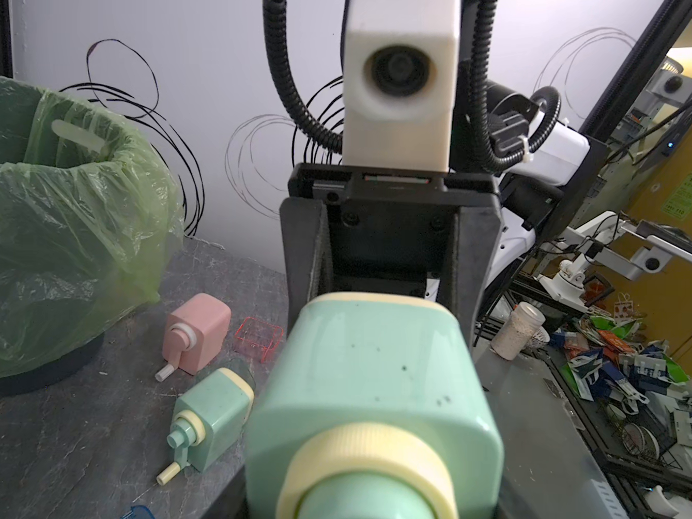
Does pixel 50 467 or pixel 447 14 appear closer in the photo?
pixel 447 14

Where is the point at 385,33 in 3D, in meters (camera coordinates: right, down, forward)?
(0.012, -0.062, 0.105)

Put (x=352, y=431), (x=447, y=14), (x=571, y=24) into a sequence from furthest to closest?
(x=571, y=24) > (x=447, y=14) > (x=352, y=431)

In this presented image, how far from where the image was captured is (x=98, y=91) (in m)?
0.670

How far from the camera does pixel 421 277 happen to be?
184 mm

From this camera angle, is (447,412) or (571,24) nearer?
(447,412)

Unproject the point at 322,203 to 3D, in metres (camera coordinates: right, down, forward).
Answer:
(-0.010, -0.023, 0.160)

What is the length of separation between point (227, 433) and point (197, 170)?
0.519 m

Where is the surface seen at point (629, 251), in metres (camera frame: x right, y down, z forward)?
(0.607, -0.015, 0.709)

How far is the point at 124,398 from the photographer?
40.9 cm

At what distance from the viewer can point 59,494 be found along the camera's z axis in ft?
1.041

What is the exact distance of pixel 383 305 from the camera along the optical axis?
0.315 feet

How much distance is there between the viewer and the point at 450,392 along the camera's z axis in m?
0.071

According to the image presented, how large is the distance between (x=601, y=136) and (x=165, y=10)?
31.37 inches

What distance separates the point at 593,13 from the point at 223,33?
62.6 centimetres

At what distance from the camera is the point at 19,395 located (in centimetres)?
37.4

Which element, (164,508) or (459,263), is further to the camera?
(164,508)

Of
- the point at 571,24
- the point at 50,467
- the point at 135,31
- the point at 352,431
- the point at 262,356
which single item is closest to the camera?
the point at 352,431

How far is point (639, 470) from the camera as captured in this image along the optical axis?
0.622m

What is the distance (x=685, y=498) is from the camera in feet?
2.092

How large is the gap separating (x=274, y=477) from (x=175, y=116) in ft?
2.431

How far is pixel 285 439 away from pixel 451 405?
35 millimetres

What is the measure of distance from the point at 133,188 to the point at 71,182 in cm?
4.8
